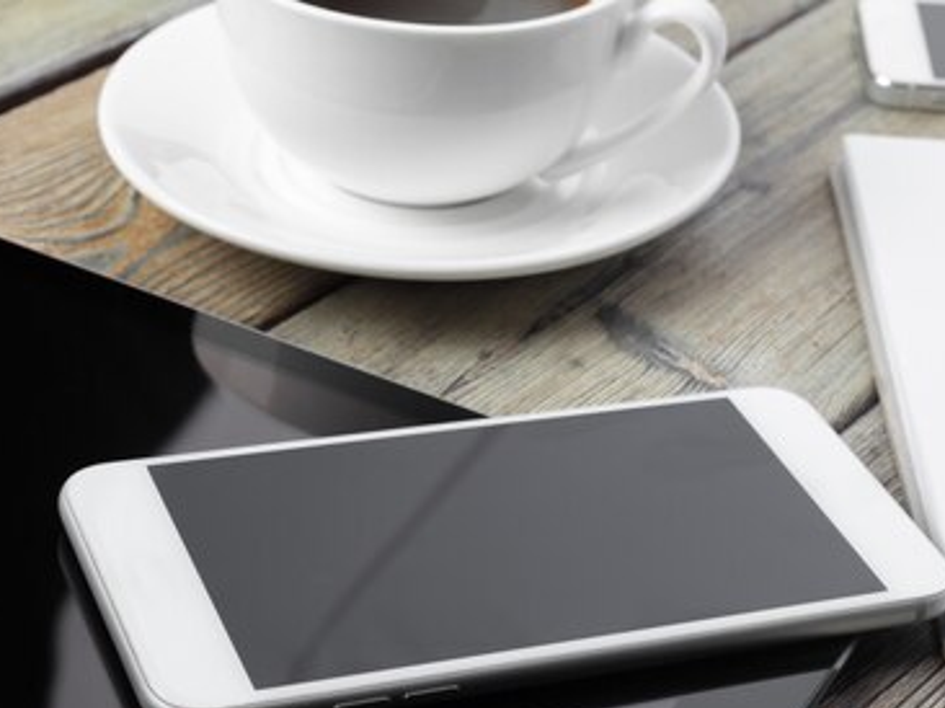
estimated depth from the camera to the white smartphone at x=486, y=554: 491 millimeters
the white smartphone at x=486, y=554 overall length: 141 millimeters
